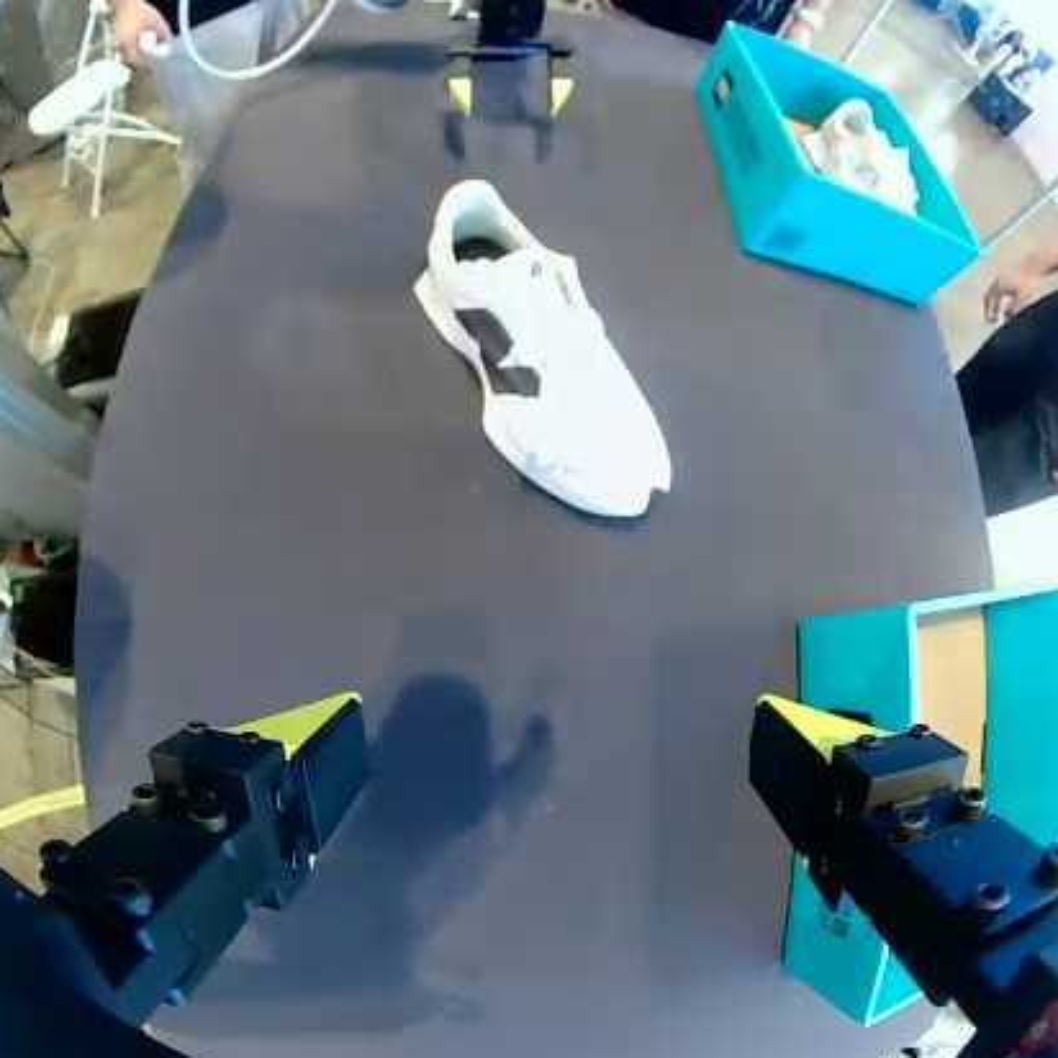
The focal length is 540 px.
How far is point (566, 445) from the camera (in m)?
0.404
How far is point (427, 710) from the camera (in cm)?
37.4
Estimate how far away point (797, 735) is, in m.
0.092
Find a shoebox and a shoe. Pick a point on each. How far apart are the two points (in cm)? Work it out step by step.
Shoebox: at (763, 88), depth: about 45.1 cm
Shoe: at (568, 417), depth: about 39.8 cm
Difference across the image: about 47.4 cm
Depth difference = 45.1 - 39.8 = 5.3 cm
Straight-line distance = sqrt(difference across the image^2 + depth difference^2) = sqrt(47.4^2 + 5.3^2) = 47.7 cm
